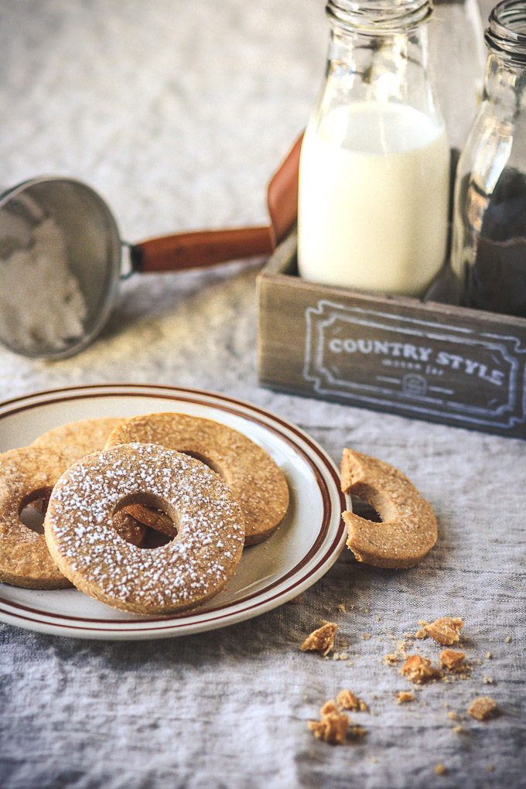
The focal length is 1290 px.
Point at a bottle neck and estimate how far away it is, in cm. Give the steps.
Position in the image: (380, 66)
Edge pixels: (328, 55), (428, 77)
Size in pixels = √((428 − 328)² + (77 − 55)²) = 102 px
Real size ≈ 4.5 cm
Distance from the camera = focal length × real size ÷ size in pixels = 1290 × 4.5 ÷ 102 = 56.9 cm
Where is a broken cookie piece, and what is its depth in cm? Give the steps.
Position in the image: (392, 510)
Edge pixels: (350, 449), (412, 565)
Size in pixels = √((412 − 350)² + (565 − 449)²) = 132 px
Real size ≈ 5.4 cm
Distance from the camera = focal length × real size ÷ size in pixels = 1290 × 5.4 ÷ 132 = 52.8 cm
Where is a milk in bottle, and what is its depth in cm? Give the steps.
Position in the image: (374, 198)
Edge pixels: (369, 288), (378, 104)
Size in pixels = √((378 − 369)² + (288 − 104)²) = 184 px
Real size ≈ 8.3 cm
Distance from the camera = focal length × real size ÷ size in pixels = 1290 × 8.3 ÷ 184 = 58.2 cm
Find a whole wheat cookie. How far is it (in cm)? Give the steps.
Position in the image: (129, 562)
Edge pixels: (47, 507), (241, 551)
Size in pixels = √((241 − 47)² + (551 − 507)²) = 199 px
Real size ≈ 7.4 cm
Distance from the camera = focal length × real size ÷ size in pixels = 1290 × 7.4 ÷ 199 = 48.0 cm
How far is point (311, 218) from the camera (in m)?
0.592
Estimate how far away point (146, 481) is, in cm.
49.3
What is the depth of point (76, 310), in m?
0.668
